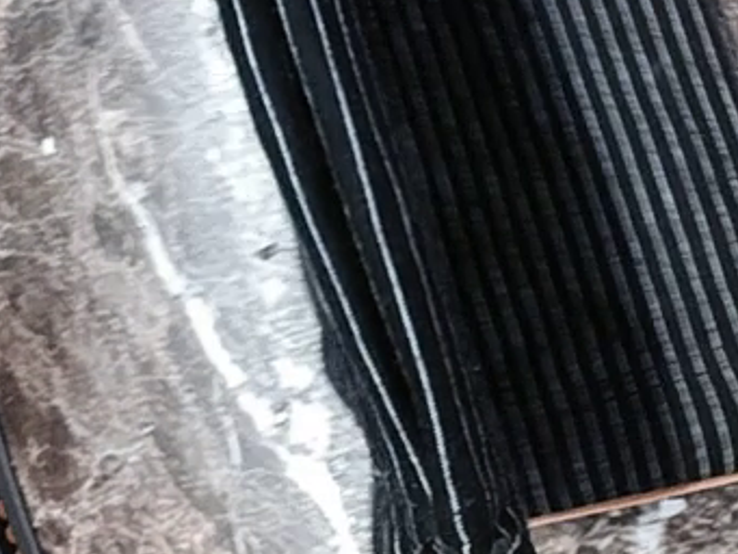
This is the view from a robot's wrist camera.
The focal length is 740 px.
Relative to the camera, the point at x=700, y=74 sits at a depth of 0.148 metres.
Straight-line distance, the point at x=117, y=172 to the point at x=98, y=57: 0.032 metres.
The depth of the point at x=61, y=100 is 0.190 metres.
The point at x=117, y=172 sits 0.186 metres from the camera.
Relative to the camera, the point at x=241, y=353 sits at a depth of 0.180 metres.
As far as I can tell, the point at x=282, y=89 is 0.169 metres from the camera.
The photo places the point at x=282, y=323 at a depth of 0.177 metres.
